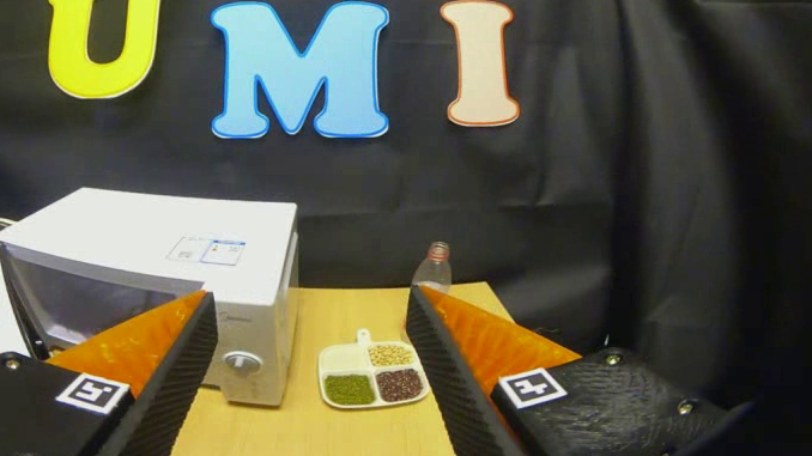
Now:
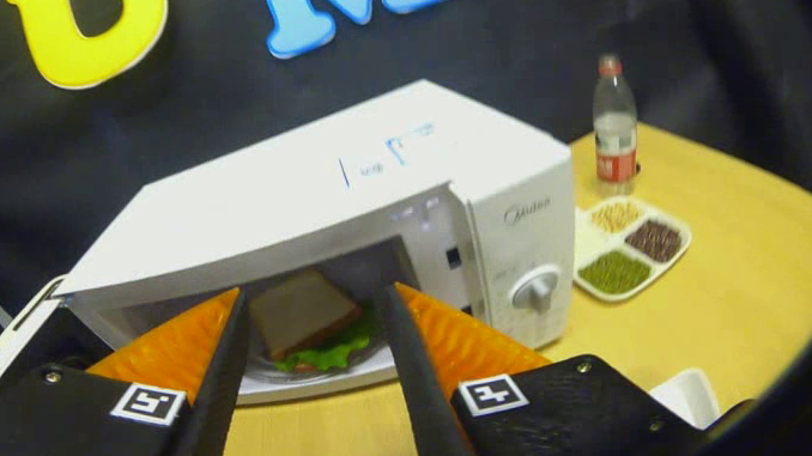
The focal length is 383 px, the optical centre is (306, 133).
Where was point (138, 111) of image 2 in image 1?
[102, 131]
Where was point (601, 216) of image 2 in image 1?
[379, 349]
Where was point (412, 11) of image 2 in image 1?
[335, 138]
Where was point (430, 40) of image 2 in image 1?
[342, 165]
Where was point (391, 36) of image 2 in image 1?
[311, 151]
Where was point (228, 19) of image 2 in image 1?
[194, 91]
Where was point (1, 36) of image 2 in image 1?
[34, 24]
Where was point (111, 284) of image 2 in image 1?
[30, 248]
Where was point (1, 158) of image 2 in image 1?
out of view
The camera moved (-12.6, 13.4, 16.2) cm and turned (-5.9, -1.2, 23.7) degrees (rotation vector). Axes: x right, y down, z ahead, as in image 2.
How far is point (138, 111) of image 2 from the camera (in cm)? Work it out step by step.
Match in image 1: (102, 131)
Lens distortion: too large to triangulate
Depth by eye ~ 58.8 cm
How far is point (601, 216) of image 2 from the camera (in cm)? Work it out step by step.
Match in image 1: (379, 349)
Lens distortion: too large to triangulate
Depth by eye ~ 38.6 cm
